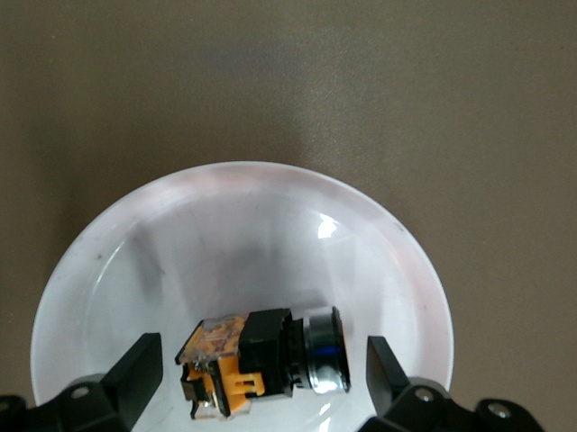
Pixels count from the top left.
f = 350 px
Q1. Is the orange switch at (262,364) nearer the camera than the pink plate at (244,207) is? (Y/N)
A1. Y.

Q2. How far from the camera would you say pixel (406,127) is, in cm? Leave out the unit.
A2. 16.1

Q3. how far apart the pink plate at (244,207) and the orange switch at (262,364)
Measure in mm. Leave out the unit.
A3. 67

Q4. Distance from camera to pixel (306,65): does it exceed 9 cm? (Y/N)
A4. Y.

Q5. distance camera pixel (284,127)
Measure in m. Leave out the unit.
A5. 0.157

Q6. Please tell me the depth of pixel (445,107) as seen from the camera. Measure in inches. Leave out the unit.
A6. 6.3

